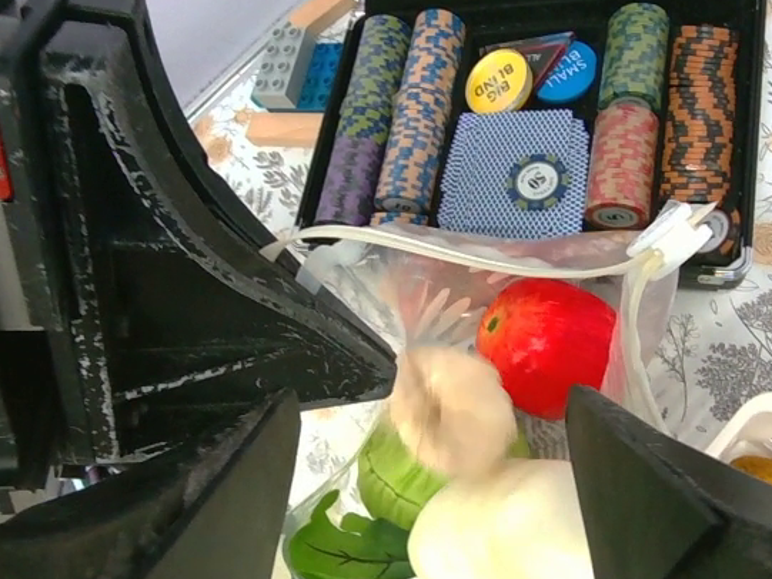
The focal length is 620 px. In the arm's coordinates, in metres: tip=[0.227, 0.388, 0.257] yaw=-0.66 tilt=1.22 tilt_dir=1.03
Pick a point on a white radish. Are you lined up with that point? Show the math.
White radish: at (497, 546)
Going straight down, the gripper lands at: (566, 480)
Gap right in the image ≈ -0.002 m
Gap up in the image ≈ -0.035 m
Image right, in the arm's axes = (cos(yaw), sin(yaw)) = (cos(-0.66), sin(-0.66)) = (0.790, -0.613)
Image up, in the arm's axes = (-sin(yaw), cos(yaw)) = (0.613, 0.790)
Move = gap right × image right + gap up × image up = -0.002 × (0.790, -0.613) + (-0.035) × (0.613, 0.790) = (-0.023, -0.026) m
New position = tip + move = (0.227, 0.388) + (-0.023, -0.026) = (0.204, 0.362) m
Length of the move = √((-0.023)² + (-0.026)²) = 0.035 m
Lined up (within 0.02 m)? 0.035 ≥ 0.02, so no
